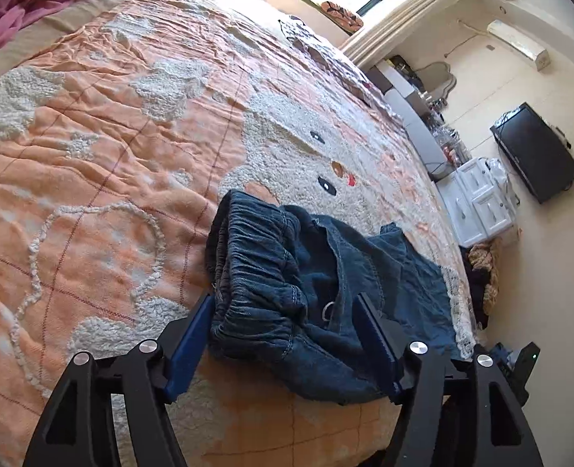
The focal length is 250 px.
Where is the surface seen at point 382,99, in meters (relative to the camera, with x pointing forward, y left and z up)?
(1.103, -0.508, 0.708)

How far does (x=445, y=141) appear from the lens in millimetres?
1720

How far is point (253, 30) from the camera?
0.510 meters

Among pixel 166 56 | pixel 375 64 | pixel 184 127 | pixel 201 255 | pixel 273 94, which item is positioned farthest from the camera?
pixel 375 64

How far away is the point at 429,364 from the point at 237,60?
481 mm

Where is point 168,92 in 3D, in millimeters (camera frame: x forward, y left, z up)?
(212, 126, 151)

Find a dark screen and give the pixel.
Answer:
[533, 150]

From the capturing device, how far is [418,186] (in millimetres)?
702

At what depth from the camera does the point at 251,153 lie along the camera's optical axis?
0.255 meters

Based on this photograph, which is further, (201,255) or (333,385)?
(201,255)

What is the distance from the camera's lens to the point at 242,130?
26.4 centimetres

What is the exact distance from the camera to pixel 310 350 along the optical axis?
0.133m

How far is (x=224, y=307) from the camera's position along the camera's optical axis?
11.8 cm

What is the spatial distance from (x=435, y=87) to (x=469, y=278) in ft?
8.328

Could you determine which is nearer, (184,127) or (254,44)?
(184,127)

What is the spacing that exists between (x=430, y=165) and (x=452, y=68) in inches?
65.98

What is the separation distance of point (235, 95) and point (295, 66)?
35.4 centimetres

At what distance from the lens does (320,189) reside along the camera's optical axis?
12.04 inches
